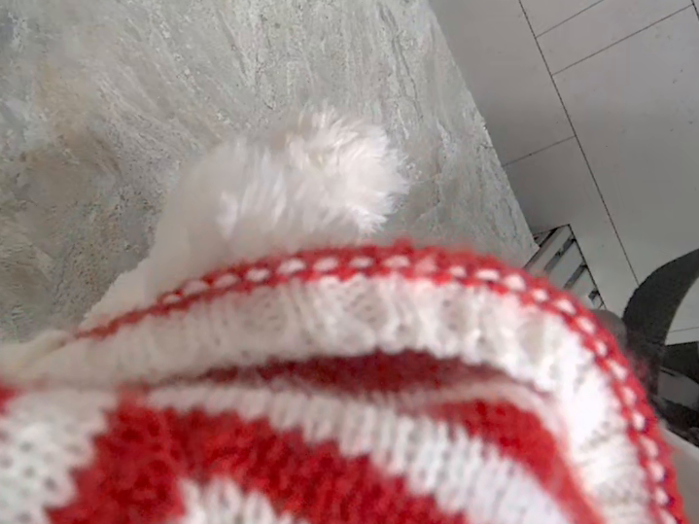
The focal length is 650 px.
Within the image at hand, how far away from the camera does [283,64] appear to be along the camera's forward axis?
0.493m

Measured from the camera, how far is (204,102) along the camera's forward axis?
431mm

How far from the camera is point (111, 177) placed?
36.8cm

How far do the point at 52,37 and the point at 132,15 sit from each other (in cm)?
6.1

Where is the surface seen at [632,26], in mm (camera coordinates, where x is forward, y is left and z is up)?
(642, -240, 191)

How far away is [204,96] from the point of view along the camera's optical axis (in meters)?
0.432

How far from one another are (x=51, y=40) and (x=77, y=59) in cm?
1.7

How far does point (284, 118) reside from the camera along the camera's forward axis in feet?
1.583

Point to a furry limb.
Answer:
[284,188]

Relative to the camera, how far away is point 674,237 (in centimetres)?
69.9

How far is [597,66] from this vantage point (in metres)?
0.669

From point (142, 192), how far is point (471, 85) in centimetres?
45.4

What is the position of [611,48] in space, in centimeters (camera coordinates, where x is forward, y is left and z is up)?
(65.7, -22.9, 17.9)

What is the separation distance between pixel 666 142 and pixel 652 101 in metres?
0.038

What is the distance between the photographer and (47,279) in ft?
1.074
